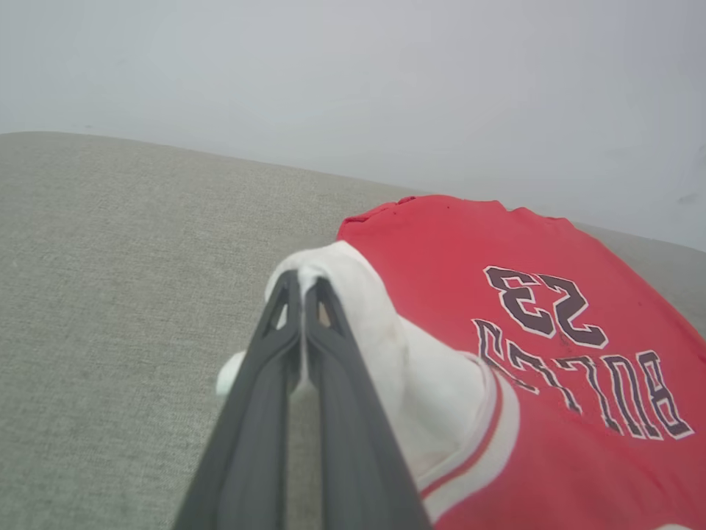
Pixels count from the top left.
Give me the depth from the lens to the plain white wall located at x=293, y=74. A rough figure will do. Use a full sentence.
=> Measured from the camera, the plain white wall located at x=293, y=74 is 0.54 meters away.
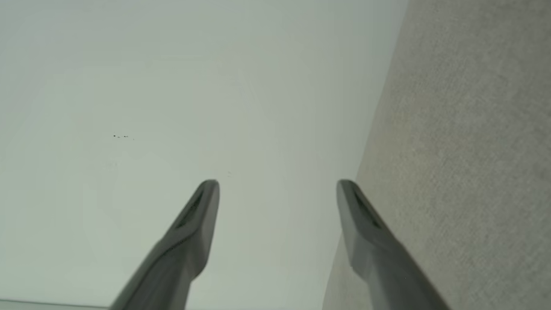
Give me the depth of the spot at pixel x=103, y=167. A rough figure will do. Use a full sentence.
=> Measured from the camera, the spot at pixel x=103, y=167 is 0.71 meters away.
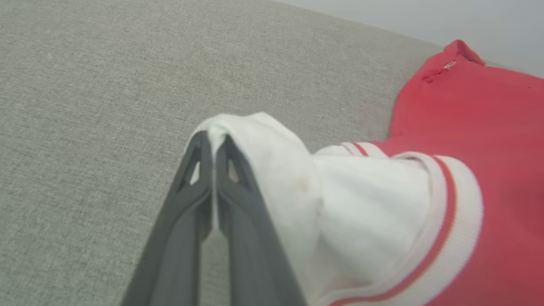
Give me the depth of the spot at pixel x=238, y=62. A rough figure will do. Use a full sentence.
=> Measured from the camera, the spot at pixel x=238, y=62 is 0.27 meters away.
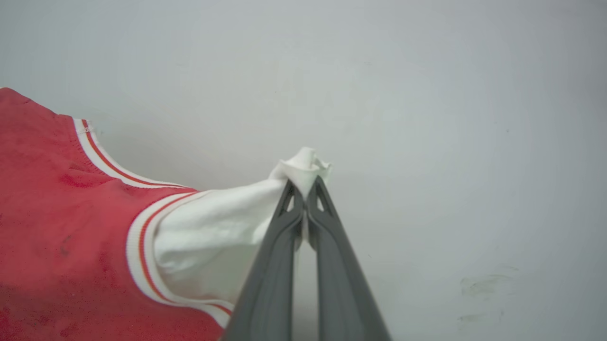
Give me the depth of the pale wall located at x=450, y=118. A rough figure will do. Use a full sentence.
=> Measured from the camera, the pale wall located at x=450, y=118 is 0.32 meters away.
